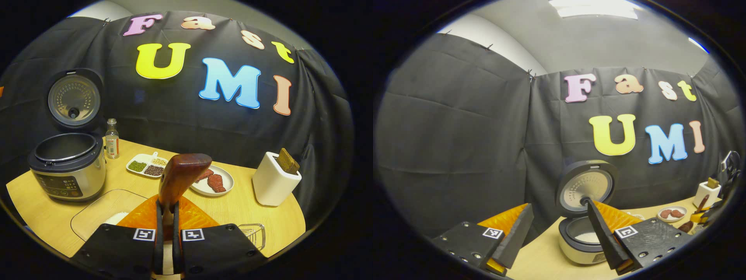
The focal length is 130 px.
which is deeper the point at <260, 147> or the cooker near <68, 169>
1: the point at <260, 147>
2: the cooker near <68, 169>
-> 1
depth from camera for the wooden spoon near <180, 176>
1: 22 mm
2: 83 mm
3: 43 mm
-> 2
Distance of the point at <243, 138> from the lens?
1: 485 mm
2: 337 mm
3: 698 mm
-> 3
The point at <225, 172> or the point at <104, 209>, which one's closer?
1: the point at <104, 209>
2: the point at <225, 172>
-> 1
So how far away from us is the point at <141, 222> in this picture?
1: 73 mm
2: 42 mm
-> 1
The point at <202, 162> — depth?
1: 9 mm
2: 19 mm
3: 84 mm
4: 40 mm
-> 3
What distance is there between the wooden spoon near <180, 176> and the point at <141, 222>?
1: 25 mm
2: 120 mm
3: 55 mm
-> 3
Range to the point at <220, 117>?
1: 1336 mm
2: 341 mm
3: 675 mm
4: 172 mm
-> 3
